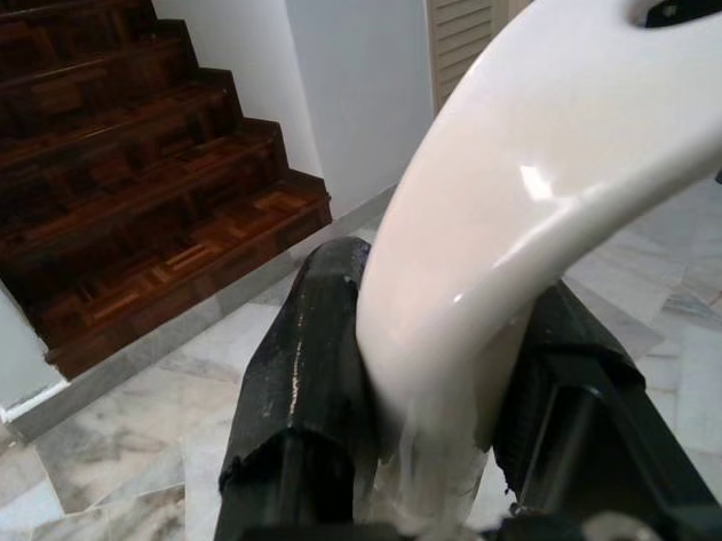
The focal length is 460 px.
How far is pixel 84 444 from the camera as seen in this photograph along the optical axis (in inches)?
43.56

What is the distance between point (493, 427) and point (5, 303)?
48.11 inches

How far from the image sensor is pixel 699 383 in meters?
0.95

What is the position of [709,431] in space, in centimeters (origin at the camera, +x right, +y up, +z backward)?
(65.4, -30.2, -87.5)

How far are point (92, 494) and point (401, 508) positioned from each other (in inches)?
45.98

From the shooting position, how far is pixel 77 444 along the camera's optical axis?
3.644 feet

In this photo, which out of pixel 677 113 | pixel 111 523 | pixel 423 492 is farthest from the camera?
pixel 111 523

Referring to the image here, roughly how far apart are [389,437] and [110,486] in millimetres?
1167

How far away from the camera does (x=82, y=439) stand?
1117mm

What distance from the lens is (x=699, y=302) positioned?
3.734 feet

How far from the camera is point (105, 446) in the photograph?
1.09 metres

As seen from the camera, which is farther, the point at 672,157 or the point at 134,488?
the point at 134,488

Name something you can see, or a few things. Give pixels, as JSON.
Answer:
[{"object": "dustpan handle", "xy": [532, 215]}]

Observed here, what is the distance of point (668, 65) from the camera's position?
0.05m

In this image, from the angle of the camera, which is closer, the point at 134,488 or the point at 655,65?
the point at 655,65

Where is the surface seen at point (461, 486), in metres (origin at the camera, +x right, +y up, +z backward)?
(0.017, -0.036, -0.078)

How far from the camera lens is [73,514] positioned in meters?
0.97

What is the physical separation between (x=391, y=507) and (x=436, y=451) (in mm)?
20
